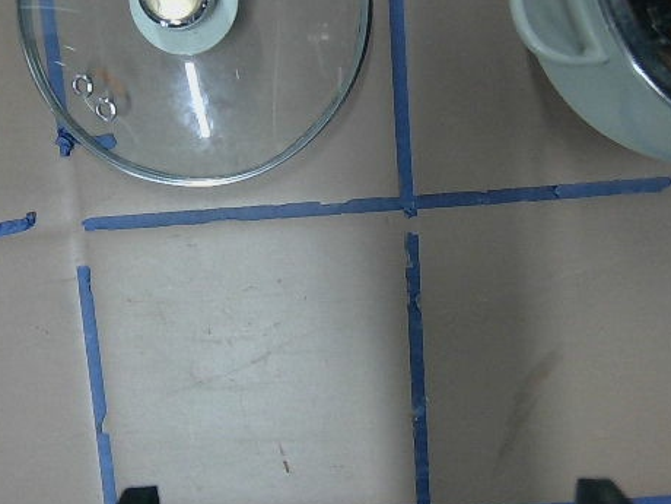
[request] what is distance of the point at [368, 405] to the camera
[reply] 50.7 centimeters, roughly.
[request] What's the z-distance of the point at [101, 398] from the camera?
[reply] 50.7 centimeters.
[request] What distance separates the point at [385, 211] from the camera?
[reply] I'd say 48.4 centimeters.
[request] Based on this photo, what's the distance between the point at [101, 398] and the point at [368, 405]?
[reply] That's roughly 20.2 centimeters.
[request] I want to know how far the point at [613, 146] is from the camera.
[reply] Roughly 47.6 centimeters.
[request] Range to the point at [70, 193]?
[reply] 48.3 centimeters, roughly.
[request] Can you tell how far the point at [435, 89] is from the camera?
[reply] It's 47.1 centimeters away.
